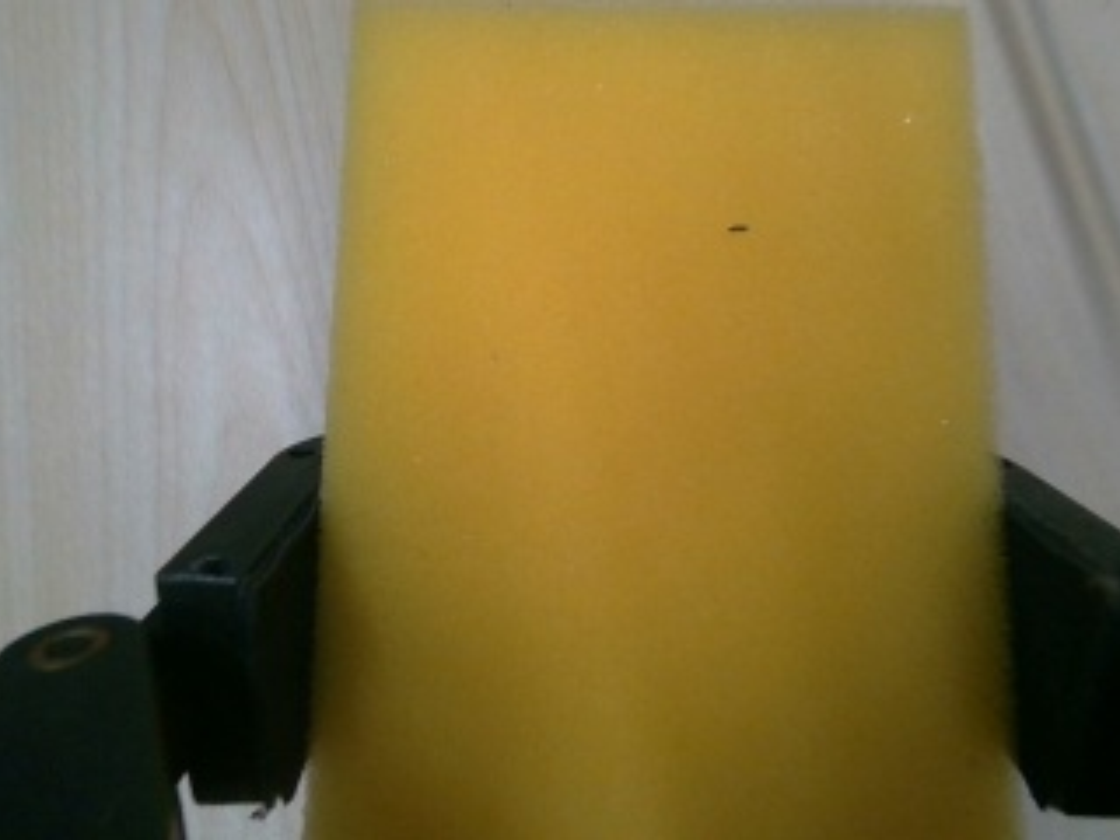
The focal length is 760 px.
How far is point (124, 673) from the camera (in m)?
0.061
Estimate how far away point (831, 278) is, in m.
0.076
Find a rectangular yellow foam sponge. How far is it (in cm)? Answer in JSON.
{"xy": [659, 600], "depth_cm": 7.2}
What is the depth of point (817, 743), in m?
0.071
